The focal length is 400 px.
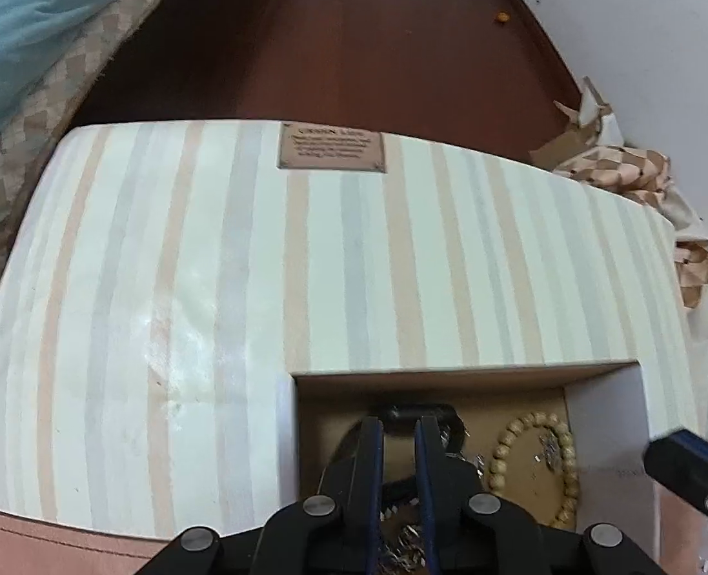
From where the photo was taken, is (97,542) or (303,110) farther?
(303,110)

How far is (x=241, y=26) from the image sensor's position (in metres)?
1.00

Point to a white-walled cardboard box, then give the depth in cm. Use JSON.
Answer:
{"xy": [288, 435], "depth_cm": 12.9}

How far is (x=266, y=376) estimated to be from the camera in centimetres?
20.6

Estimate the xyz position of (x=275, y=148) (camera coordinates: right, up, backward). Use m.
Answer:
(-0.056, 0.098, -0.264)

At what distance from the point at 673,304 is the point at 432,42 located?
1.16 meters

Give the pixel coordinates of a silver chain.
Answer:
(401, 551)

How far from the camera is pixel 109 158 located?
245mm

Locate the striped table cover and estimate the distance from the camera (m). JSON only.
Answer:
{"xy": [326, 273], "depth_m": 0.233}

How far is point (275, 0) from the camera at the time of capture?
109.0cm

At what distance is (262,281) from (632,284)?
286 millimetres

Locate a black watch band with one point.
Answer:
[443,415]

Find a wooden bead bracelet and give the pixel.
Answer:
(569, 486)

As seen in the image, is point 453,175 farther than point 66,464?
Yes

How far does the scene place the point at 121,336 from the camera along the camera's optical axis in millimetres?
201

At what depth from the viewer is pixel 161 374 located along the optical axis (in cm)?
19.7

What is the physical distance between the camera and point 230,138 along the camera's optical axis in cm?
26.3

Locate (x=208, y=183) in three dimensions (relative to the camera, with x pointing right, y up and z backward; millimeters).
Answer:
(-97, 70, -247)

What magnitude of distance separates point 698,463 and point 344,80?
1.06 meters

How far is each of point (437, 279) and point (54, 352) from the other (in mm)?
247

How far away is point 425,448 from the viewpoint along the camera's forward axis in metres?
0.10

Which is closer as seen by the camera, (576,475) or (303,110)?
(576,475)
